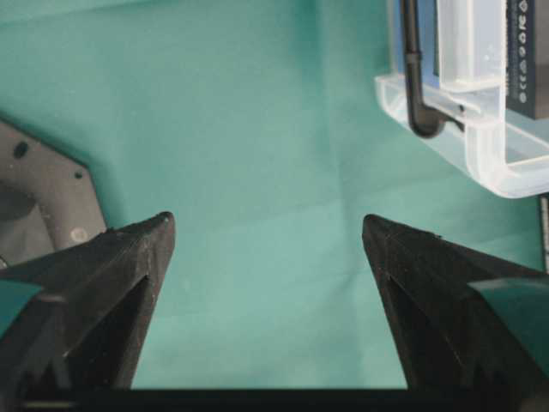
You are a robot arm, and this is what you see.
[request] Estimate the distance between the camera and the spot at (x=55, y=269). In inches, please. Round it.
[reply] 4
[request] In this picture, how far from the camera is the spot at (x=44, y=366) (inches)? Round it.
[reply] 4
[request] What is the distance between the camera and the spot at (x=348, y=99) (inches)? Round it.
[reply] 17
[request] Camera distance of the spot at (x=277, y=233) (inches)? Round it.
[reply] 18
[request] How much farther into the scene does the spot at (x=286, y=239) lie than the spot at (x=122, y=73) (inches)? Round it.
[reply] 3
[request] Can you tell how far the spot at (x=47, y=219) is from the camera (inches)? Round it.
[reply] 15
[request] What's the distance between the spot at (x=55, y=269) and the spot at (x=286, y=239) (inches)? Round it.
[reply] 14
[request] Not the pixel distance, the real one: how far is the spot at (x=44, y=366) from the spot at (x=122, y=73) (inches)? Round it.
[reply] 13
